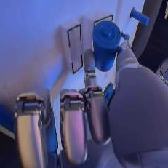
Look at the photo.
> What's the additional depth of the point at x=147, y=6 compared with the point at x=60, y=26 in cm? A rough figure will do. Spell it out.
fifteen centimetres
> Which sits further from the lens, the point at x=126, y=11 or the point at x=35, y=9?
the point at x=126, y=11
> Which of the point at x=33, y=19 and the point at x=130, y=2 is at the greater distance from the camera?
the point at x=130, y=2
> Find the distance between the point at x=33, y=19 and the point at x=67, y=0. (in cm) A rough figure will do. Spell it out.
four centimetres
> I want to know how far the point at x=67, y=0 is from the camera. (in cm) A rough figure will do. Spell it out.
nine centimetres
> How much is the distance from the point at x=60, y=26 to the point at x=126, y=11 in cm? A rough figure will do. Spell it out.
sixteen centimetres
